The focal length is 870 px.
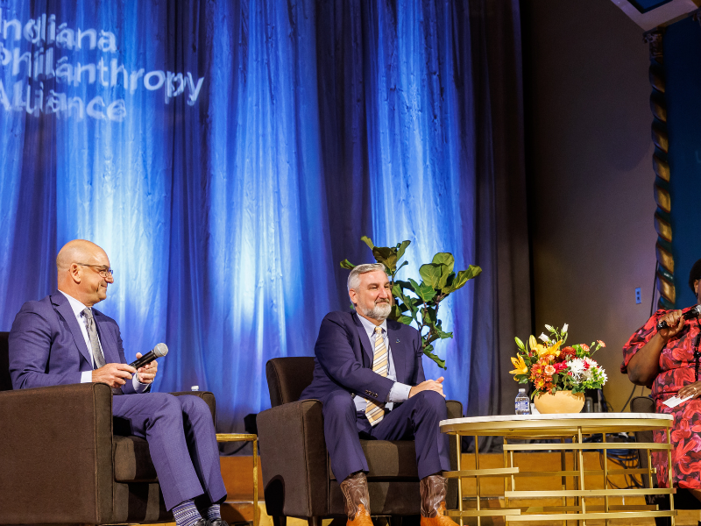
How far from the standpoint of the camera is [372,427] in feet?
11.1

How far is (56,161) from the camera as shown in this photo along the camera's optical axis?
4901 millimetres

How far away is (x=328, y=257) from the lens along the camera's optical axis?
5.39 meters

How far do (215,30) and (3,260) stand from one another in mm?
1899

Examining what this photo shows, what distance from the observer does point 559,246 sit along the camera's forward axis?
585cm

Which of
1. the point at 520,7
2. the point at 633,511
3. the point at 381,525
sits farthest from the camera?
the point at 520,7

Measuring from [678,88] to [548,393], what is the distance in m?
2.78

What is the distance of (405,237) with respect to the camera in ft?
18.6

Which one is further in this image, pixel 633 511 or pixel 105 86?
pixel 105 86

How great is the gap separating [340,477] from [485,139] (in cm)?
348

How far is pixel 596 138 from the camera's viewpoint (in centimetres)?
556

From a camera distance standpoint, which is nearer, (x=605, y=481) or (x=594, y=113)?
(x=605, y=481)

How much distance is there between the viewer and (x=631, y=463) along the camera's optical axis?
4862 millimetres

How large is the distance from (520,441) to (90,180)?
3134 millimetres

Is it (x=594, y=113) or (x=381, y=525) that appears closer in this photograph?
(x=381, y=525)

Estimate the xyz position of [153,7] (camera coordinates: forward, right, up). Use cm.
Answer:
(530, -119, 155)

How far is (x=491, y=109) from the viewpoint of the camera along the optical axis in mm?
6033

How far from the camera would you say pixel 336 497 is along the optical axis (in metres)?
3.09

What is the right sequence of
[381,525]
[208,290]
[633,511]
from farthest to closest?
[208,290], [381,525], [633,511]

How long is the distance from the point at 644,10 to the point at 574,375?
291cm

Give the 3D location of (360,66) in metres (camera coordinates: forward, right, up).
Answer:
(5.71, 0.07, 1.29)

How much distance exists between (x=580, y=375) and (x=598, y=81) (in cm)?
336

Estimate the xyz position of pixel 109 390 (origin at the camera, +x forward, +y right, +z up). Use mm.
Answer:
(2712, -748, -395)
